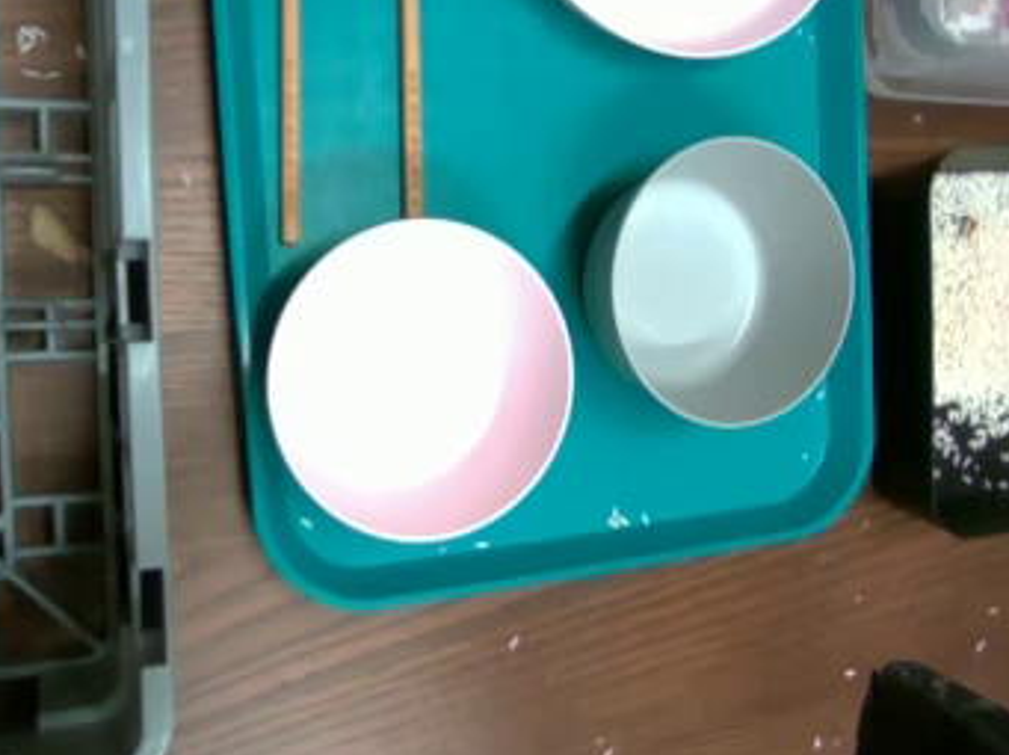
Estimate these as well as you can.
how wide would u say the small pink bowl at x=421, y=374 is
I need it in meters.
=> About 0.12 meters, judging by the image.
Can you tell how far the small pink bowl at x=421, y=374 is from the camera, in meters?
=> Depth: 0.39 meters.
